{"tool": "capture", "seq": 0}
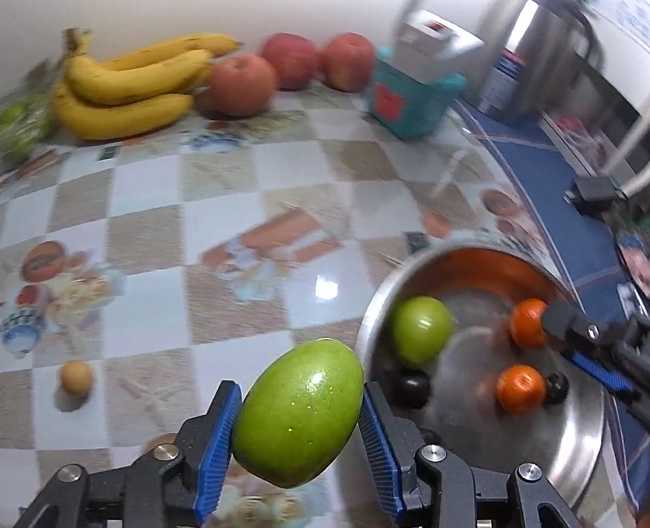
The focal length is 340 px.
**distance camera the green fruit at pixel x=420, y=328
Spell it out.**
twenty centimetres

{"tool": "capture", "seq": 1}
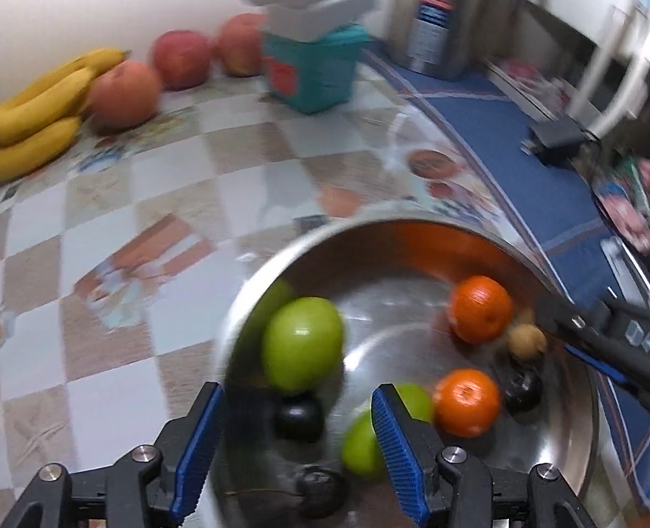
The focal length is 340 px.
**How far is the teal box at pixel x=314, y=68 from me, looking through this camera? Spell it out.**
twenty-six centimetres

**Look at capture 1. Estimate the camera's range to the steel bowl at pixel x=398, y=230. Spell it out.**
twenty centimetres

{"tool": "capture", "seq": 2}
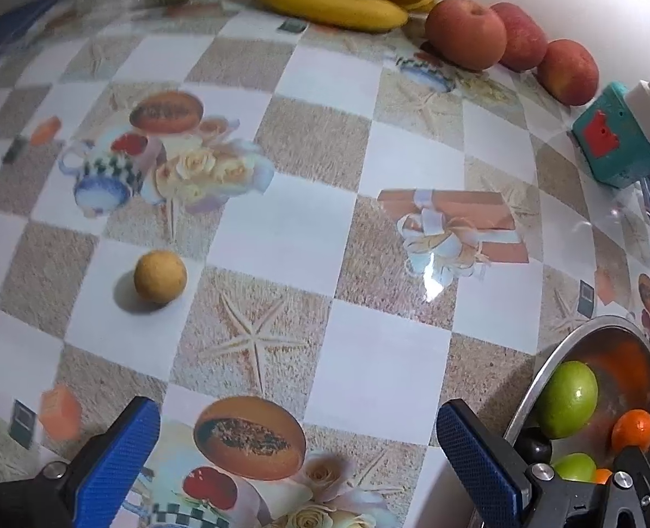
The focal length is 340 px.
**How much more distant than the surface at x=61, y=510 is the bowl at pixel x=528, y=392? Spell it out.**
nine centimetres

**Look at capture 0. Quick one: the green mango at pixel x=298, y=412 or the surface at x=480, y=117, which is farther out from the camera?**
the surface at x=480, y=117

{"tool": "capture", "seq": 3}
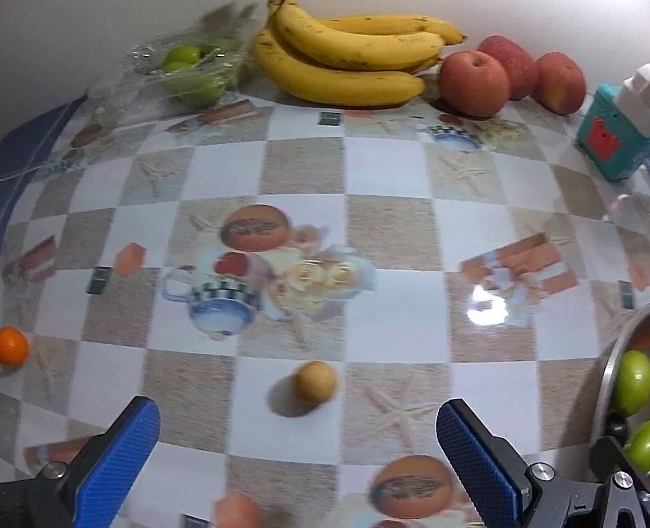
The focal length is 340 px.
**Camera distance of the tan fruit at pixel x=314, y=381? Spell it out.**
seventeen centimetres

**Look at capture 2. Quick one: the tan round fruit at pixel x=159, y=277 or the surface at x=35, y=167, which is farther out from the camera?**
the surface at x=35, y=167

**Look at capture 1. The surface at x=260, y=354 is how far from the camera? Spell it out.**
sixteen centimetres

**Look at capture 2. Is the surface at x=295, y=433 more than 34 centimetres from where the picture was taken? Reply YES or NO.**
NO

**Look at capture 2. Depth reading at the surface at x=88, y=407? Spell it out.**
thirteen centimetres

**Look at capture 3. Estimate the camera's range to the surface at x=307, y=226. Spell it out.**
twenty-four centimetres

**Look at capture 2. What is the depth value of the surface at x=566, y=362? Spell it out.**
fifteen centimetres

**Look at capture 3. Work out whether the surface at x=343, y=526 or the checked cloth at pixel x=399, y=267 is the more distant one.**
the checked cloth at pixel x=399, y=267

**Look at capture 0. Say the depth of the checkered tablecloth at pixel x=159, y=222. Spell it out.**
twenty-four centimetres

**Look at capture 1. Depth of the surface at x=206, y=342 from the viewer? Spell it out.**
eighteen centimetres

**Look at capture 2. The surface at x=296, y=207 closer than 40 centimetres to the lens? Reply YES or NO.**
YES

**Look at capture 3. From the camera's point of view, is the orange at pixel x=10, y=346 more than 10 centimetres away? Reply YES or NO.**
YES

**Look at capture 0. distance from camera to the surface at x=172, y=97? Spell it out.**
twenty-nine centimetres

